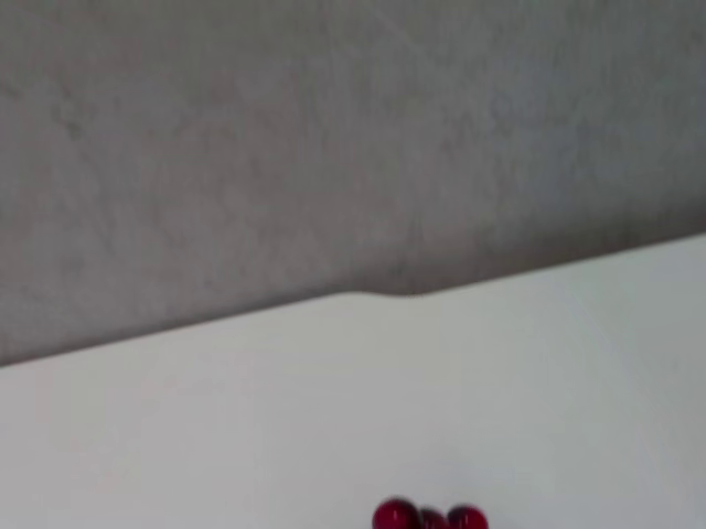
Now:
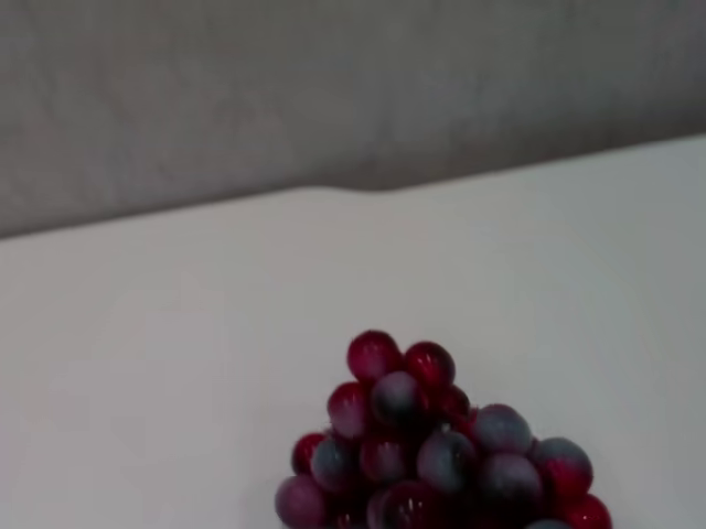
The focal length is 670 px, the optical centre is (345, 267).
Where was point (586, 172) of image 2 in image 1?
[606, 270]
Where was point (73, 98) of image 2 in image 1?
[127, 232]
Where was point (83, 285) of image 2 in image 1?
[136, 403]
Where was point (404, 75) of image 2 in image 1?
[428, 191]
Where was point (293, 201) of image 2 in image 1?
[329, 308]
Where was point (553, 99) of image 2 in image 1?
[569, 203]
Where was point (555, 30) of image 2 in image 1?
[567, 143]
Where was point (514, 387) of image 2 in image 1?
[555, 501]
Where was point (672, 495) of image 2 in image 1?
out of view
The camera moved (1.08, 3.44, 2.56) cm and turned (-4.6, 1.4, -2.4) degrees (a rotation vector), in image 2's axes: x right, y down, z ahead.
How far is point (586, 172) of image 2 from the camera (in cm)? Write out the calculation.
In image 1: (606, 270)
Lens distortion: small
Without the rotation = (606, 270) rotated by (4.6, -1.4, 2.4) degrees = (589, 227)
Disparity in y = 227 − 172 = 55 px
Pixels from centre = 227 − 267 = -40 px
Depth = (focal length × move down − pixels from centre × move ahead) / disparity = (670 × 3.44 − (-40) × 2.56) / 55 = (2304.8 − (-102.4)) / 55 = 2407.2 / 55 = 43.8 cm
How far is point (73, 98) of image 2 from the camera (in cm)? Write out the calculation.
In image 1: (127, 232)
Lens distortion: small
Without the rotation = (127, 232) rotated by (4.6, -1.4, 2.4) degrees = (110, 168)
Disparity in y = 168 − 98 = 70 px
Pixels from centre = 168 − 267 = -99 px
Depth = (focal length × move down − pixels from centre × move ahead) / disparity = (670 × 3.44 − (-99) × 2.56) / 70 = (2304.8 − (-253.44)) / 70 = 2558.24 / 70 = 36.5 cm
